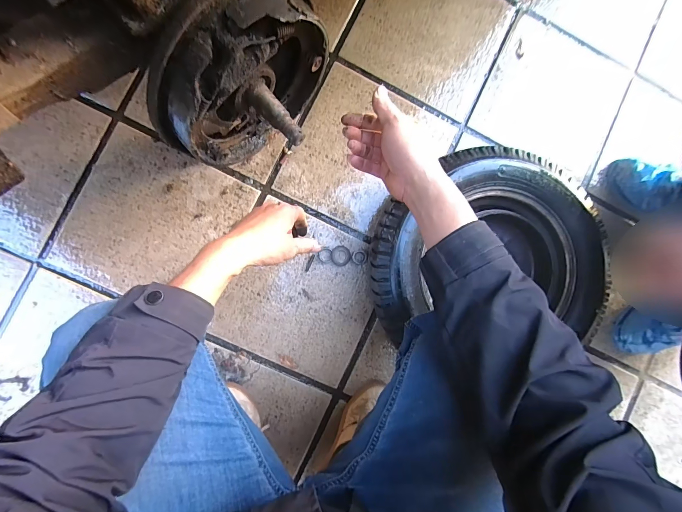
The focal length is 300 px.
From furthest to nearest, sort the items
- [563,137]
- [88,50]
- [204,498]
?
[563,137] > [204,498] > [88,50]

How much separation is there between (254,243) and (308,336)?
36.7cm

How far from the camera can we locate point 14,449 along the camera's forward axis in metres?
0.20

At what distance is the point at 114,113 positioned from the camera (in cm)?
61.5

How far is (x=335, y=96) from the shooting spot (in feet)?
2.19

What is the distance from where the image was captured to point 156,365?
270mm

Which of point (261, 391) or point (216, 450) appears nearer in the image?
point (216, 450)

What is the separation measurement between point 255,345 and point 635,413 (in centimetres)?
90.9

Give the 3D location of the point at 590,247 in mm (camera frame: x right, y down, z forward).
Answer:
(516, -18, 630)

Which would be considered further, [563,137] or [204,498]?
[563,137]

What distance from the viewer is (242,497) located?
350 mm

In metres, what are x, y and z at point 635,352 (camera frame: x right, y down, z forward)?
(0.695, 0.228, 0.718)

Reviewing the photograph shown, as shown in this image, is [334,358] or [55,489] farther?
[334,358]

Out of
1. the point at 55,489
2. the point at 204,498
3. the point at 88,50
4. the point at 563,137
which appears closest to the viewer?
the point at 55,489

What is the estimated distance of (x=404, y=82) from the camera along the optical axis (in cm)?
68.7

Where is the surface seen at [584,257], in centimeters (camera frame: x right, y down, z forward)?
(50.4, 0.4, 62.8)

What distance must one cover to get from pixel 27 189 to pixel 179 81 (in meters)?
0.55

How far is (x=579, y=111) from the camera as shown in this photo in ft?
2.46

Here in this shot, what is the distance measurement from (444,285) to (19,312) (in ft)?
2.60

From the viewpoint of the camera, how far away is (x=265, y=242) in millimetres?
345

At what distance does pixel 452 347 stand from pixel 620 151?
0.85m

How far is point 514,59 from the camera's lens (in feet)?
2.42

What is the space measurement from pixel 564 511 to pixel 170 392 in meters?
0.31
